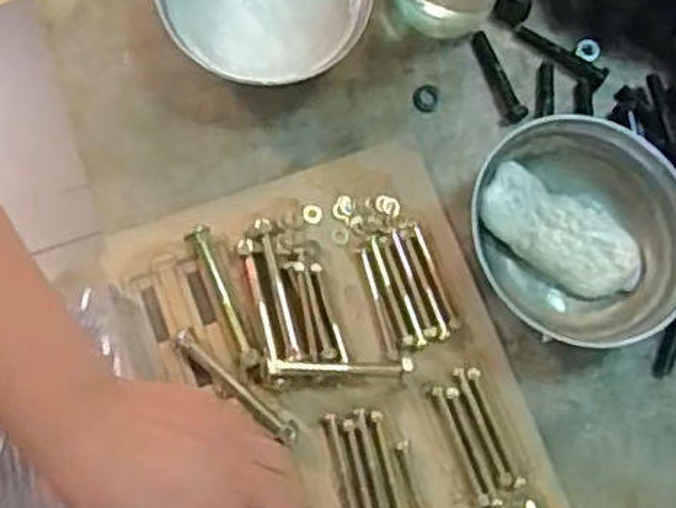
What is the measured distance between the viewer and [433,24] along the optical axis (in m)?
0.63

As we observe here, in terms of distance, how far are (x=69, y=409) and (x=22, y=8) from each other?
34.4cm

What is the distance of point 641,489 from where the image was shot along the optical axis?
576 millimetres

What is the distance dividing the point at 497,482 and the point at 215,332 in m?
0.20

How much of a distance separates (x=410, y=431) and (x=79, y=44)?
0.35 m

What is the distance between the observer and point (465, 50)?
2.104 feet

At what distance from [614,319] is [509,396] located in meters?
0.09

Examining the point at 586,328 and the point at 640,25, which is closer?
the point at 586,328

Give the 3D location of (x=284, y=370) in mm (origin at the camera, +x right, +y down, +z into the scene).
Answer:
(-34, 72, 542)

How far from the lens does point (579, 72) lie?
0.64 meters

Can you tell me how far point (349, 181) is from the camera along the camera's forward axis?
0.59 m

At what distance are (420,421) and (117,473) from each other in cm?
21.7

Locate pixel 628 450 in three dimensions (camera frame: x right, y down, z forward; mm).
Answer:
(190, 128, 579)

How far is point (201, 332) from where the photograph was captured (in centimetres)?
56.3

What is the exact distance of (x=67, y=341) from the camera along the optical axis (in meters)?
0.39

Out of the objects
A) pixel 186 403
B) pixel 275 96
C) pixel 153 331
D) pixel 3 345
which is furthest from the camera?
pixel 275 96

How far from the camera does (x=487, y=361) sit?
1.877 feet

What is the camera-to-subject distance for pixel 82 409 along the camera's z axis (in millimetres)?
401

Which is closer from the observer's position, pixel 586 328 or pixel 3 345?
pixel 3 345

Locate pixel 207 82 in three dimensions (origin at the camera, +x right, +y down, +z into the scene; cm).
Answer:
(-9.5, -12.4, 61.5)

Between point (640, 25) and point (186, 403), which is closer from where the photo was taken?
point (186, 403)

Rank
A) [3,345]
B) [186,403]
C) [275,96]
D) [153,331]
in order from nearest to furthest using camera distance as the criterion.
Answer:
1. [3,345]
2. [186,403]
3. [153,331]
4. [275,96]

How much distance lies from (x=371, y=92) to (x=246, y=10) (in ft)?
0.35
